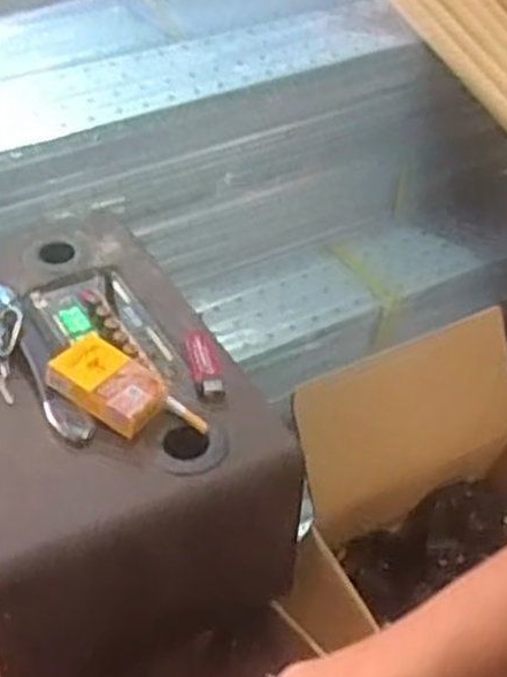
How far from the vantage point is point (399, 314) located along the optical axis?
4.165 ft

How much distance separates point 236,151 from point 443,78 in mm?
338

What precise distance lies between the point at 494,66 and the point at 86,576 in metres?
0.968

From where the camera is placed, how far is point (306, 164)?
50.60 inches

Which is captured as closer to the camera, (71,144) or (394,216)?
(71,144)

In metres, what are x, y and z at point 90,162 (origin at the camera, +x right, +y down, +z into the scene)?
(-0.194, -0.208, 1.111)

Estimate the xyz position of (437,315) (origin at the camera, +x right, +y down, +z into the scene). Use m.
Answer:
(0.264, -0.032, 1.331)

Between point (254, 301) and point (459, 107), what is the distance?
1.423ft

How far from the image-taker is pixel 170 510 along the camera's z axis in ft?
2.304

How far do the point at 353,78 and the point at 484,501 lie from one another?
0.608m

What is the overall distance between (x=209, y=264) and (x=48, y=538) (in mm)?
640

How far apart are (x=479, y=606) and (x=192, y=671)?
1.739 ft

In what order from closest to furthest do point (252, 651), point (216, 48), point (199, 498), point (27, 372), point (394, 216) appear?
point (199, 498) < point (27, 372) < point (252, 651) < point (216, 48) < point (394, 216)

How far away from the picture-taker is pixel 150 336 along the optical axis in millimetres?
841

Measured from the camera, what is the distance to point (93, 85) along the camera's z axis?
1163mm

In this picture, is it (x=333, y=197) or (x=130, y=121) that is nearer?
(x=130, y=121)

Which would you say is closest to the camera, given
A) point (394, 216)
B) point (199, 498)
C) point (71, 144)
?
point (199, 498)

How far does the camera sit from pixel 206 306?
1.234 metres

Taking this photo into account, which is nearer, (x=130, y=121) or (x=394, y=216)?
(x=130, y=121)

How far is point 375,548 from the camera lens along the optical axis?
3.112 feet

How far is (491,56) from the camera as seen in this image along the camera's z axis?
52.26 inches

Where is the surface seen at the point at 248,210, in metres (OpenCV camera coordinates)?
(-0.006, -0.171, 1.257)

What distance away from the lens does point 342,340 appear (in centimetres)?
124.5
